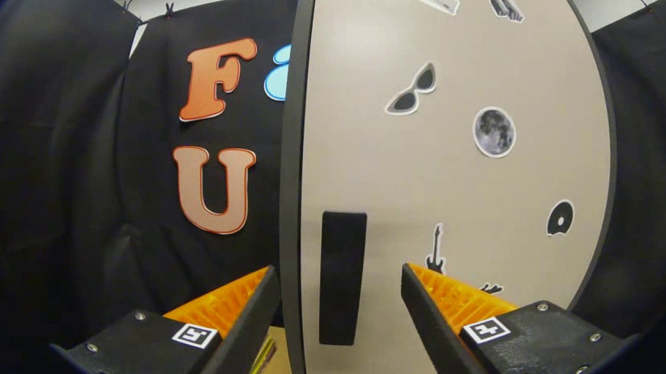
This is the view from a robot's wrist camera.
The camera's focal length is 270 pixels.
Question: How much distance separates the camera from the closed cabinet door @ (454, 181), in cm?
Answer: ~19.6 cm

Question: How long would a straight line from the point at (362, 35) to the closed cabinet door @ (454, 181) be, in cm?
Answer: ~16.2 cm

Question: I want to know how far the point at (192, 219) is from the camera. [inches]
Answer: ~29.8 in

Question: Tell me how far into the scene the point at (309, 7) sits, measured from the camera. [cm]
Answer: ~19.3 cm

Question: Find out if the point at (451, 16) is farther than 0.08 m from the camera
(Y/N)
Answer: Y

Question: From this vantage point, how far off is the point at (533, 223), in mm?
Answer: ~194 mm

